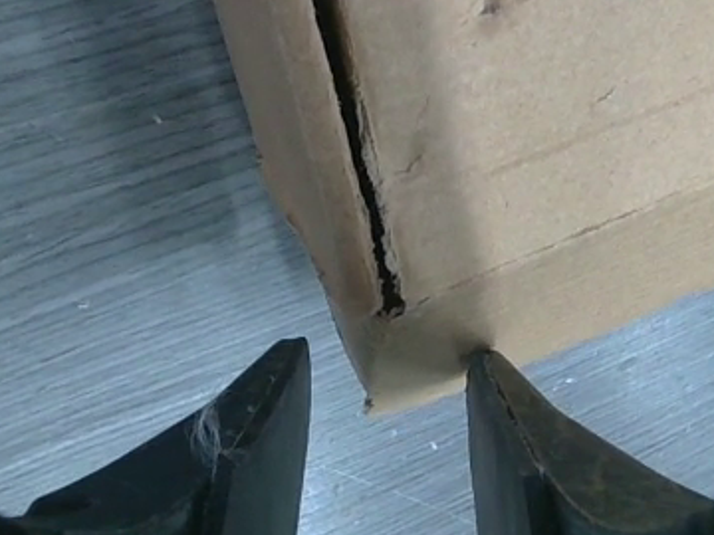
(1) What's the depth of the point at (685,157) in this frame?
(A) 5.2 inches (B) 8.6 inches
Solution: (A) 5.2 inches
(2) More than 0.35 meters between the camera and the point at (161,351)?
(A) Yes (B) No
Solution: (B) No
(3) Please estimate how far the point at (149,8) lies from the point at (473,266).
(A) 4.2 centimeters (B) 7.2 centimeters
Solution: (B) 7.2 centimeters
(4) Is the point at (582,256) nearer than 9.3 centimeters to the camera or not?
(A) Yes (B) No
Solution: (B) No
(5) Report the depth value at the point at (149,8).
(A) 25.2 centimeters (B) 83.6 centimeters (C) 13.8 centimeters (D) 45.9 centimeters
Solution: (C) 13.8 centimeters
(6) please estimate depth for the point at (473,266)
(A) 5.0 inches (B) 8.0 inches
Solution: (A) 5.0 inches
